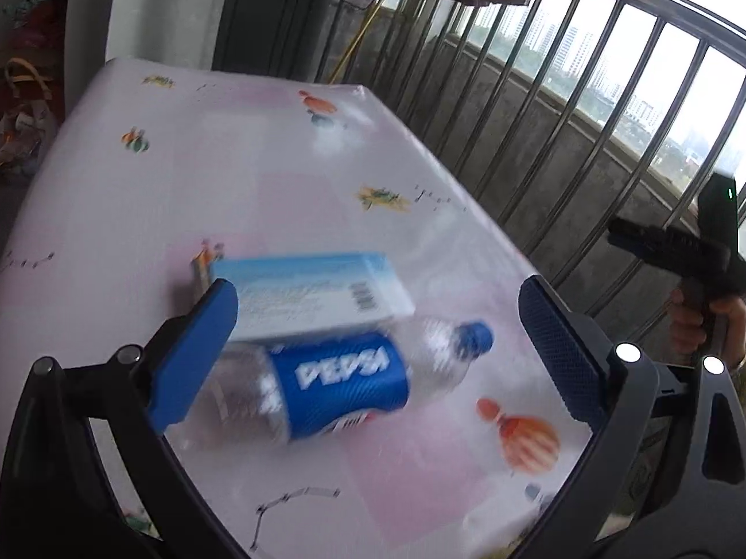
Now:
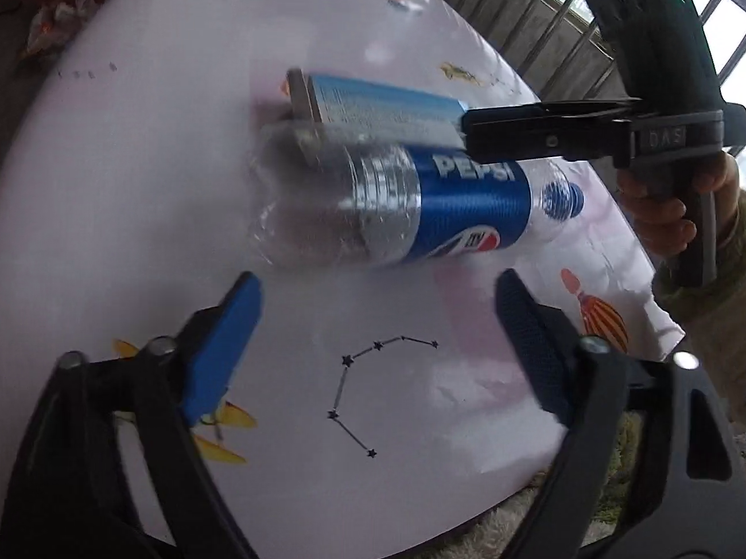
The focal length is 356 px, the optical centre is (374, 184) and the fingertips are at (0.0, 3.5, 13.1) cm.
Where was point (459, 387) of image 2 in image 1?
[362, 523]
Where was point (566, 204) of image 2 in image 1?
[474, 346]
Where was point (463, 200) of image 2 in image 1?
[332, 397]
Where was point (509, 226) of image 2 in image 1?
[388, 402]
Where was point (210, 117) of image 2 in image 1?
[130, 306]
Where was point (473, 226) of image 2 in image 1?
[346, 413]
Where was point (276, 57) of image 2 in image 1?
[194, 224]
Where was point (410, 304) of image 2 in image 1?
[314, 464]
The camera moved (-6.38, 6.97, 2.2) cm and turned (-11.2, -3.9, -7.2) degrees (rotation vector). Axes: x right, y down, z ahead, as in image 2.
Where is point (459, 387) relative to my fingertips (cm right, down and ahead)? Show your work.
Match in image 1: (362, 523)
Lens distortion: too large to triangulate
Depth: about 15.6 cm
Right of the camera: about 4.3 cm
Down from the camera: about 10.3 cm
From the fingertips = (right, down, depth) - fingertips = (4.3, 10.3, 15.6) - (0.0, 3.5, 13.1) = (4.3, 6.8, 2.5) cm
Is that point where the fingertips would close? no
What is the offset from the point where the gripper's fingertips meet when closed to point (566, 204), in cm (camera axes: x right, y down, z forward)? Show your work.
Match in image 1: (474, 346)
Lens distortion: too large to triangulate
Depth: about 21.8 cm
Right of the camera: about 13.2 cm
Down from the camera: about 1.4 cm
From the fingertips = (right, down, depth) - fingertips = (13.2, 1.4, 21.8) - (0.0, 3.5, 13.1) = (13.2, -2.1, 8.7) cm
Is that point where the fingertips would close? no
